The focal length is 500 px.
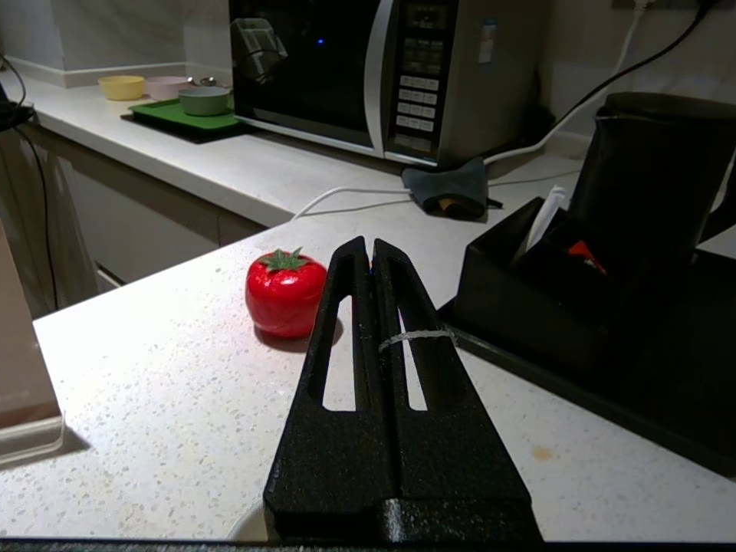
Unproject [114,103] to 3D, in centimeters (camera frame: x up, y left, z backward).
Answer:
(41.8, 61.4, -117.1)

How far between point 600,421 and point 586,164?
0.26 meters

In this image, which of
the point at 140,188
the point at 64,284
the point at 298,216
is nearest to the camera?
the point at 298,216

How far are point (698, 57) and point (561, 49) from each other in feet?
0.68

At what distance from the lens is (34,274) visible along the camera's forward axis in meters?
1.50

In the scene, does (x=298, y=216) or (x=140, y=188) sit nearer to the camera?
(x=298, y=216)

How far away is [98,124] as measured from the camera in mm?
1010

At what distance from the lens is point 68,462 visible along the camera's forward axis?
11.87 inches

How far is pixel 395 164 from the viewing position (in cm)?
87.6

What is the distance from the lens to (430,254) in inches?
23.19

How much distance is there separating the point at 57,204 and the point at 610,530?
140.3 centimetres

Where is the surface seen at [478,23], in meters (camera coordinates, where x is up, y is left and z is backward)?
(0.348, -0.151, -0.706)

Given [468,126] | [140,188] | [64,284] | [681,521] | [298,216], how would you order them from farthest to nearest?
[64,284] → [140,188] → [468,126] → [298,216] → [681,521]

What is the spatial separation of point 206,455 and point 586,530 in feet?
0.77

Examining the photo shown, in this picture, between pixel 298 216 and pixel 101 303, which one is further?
pixel 298 216

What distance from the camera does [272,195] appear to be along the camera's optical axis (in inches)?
27.95

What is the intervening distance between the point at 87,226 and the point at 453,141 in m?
0.94

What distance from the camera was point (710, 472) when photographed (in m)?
0.35

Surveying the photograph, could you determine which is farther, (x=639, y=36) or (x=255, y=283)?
(x=639, y=36)

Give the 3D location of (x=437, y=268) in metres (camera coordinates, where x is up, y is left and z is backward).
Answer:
(0.008, -0.075, -0.560)

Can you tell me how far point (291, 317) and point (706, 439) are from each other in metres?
0.31

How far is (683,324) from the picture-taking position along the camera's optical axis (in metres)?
0.50

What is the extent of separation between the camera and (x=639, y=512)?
1.029ft
